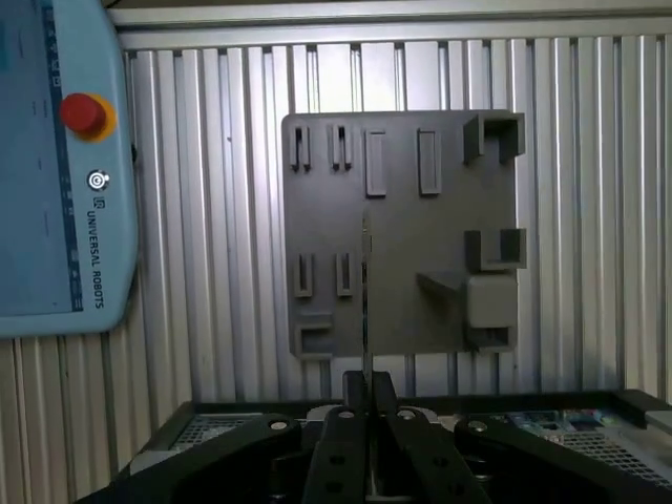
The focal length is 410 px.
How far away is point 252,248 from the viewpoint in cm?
37.5

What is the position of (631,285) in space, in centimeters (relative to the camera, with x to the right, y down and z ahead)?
(27.8, 2.6, 38.3)

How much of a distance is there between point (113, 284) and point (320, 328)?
17.2 cm

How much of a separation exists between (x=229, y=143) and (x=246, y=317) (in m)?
0.159

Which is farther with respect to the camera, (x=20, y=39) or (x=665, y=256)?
(x=665, y=256)

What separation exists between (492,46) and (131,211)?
34.8 cm

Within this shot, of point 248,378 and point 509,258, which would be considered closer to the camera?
point 509,258

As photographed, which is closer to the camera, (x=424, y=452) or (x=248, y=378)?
(x=424, y=452)

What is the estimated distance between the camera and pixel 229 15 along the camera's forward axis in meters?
0.365

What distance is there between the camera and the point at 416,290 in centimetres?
37.1

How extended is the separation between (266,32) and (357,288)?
0.244 m

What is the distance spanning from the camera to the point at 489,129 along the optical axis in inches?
14.00

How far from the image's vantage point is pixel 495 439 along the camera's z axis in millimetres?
95

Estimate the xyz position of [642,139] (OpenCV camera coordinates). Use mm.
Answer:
(285, -109, 379)

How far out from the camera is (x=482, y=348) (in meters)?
0.340

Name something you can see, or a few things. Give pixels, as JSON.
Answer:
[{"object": "ram", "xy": [366, 305]}]

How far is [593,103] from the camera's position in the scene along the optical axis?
0.377m

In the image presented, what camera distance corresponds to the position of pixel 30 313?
33.9 centimetres
